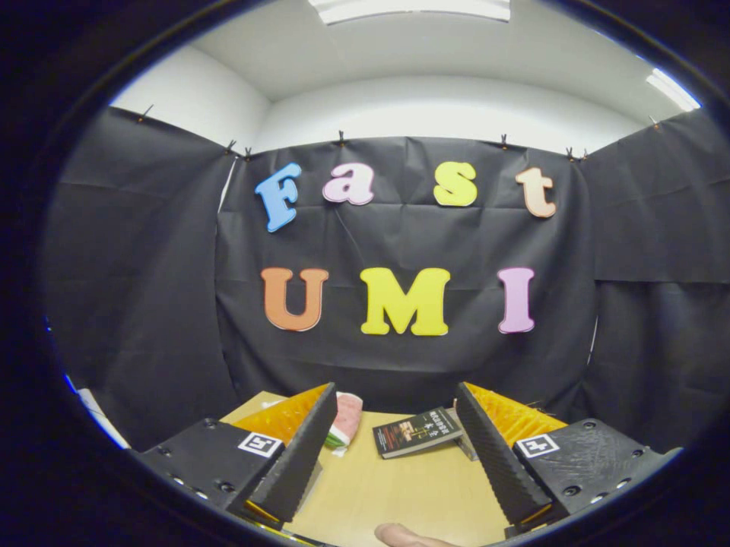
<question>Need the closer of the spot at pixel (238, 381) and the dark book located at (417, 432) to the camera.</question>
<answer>the dark book located at (417, 432)</answer>
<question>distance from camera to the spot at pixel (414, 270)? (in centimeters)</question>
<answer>97.6 cm</answer>
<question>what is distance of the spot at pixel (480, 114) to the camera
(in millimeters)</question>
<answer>1036 mm</answer>
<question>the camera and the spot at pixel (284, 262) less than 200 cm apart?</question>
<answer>yes</answer>
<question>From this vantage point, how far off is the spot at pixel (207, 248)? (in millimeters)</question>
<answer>1082 mm</answer>
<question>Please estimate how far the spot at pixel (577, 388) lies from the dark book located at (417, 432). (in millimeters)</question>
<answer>905 mm</answer>
